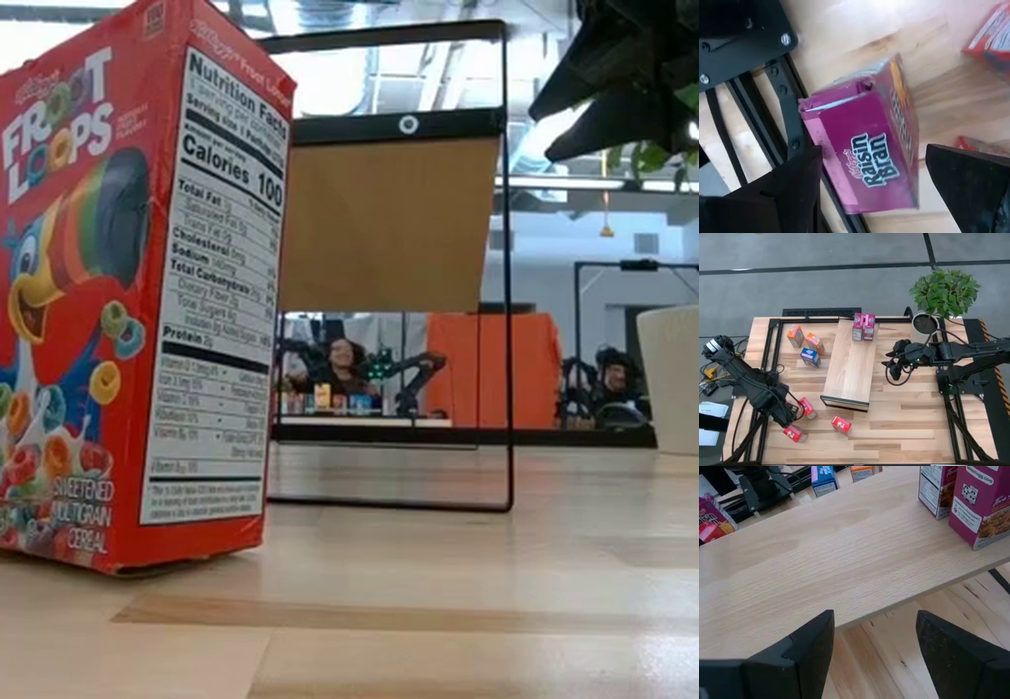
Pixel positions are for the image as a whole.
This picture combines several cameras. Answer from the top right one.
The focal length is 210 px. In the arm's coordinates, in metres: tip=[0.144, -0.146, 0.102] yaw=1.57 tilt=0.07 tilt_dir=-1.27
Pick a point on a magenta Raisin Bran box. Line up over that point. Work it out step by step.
Magenta Raisin Bran box: at (869, 140)
Spot straight below the gripper: (873, 154)
Error right in the picture ~ -0.003 m
Error up in the picture ~ 0.014 m
Picture right, in the arm's axes = (cos(yaw), sin(yaw)) = (cos(1.57), sin(1.57)) = (0.001, 1.000)
Picture up, in the arm's axes = (-sin(yaw), cos(yaw)) = (-1.000, 0.001)
Move = error right * picture right + error up * picture up = -0.003 * (0.001, 1.000) + 0.014 * (-1.000, 0.001) = (-0.014, -0.003) m
Target = tip + move = (0.144, -0.146) + (-0.014, -0.003) = (0.130, -0.149) m
Distance to move = sqrt((-0.014)**2 + (-0.003)**2) = 0.014 m
Lined up before moving (within 0.02 m)? 0.014 < 0.02, so yes
